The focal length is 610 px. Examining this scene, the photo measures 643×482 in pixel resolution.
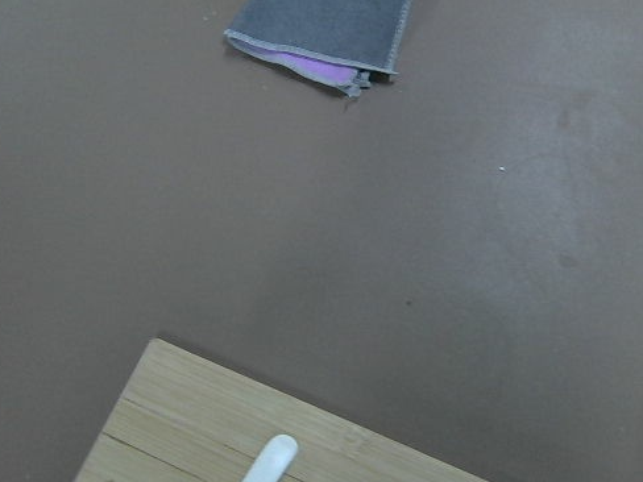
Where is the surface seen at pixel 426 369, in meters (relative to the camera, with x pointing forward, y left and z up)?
(0.387, -0.067, -0.083)

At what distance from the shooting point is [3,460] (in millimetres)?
390

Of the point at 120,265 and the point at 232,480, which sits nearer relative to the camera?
the point at 232,480

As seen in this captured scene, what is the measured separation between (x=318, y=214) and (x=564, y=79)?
0.217 m

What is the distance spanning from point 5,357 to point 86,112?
18.9 cm

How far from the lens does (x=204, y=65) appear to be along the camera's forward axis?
1.595 ft

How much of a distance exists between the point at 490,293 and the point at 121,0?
380mm

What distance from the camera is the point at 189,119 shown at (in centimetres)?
47.0

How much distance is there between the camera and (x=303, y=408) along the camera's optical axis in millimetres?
369

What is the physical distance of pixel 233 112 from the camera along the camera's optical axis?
1.538ft

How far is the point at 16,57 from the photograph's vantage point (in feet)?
1.648

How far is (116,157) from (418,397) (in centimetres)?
27.8

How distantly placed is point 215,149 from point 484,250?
209 millimetres

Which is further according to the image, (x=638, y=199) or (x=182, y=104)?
(x=182, y=104)

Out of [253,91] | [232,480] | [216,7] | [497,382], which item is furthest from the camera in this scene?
[216,7]

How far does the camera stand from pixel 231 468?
360mm

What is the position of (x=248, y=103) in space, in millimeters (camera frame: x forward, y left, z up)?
(471, 55, 105)

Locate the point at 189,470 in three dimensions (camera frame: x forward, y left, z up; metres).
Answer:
(0.361, 0.077, -0.135)

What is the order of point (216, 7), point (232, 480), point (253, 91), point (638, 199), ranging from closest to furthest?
point (232, 480), point (638, 199), point (253, 91), point (216, 7)

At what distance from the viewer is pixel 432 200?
0.430 m

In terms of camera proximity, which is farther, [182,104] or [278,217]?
[182,104]

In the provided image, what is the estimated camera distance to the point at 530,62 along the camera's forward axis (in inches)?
18.30

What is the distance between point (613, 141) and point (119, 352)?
0.377 meters
